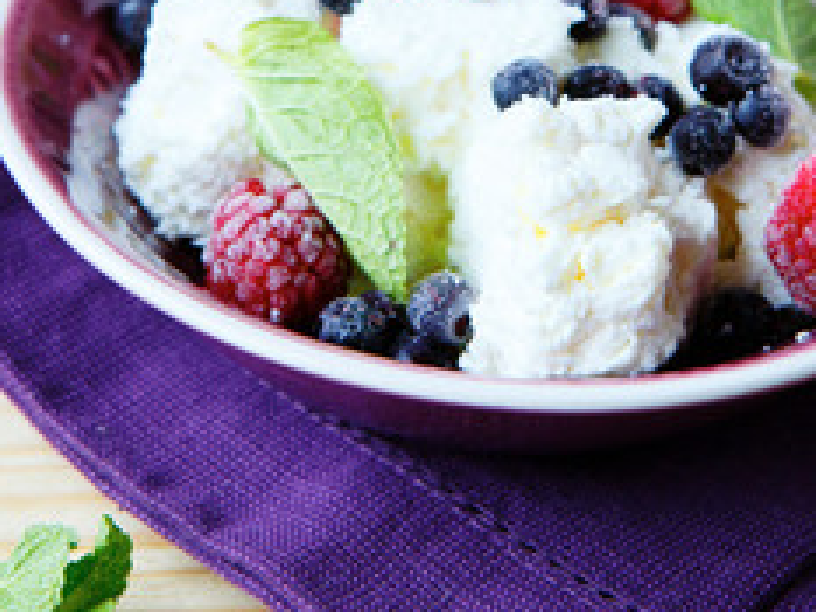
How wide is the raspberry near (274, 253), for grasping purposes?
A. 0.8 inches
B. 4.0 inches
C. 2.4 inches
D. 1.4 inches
A
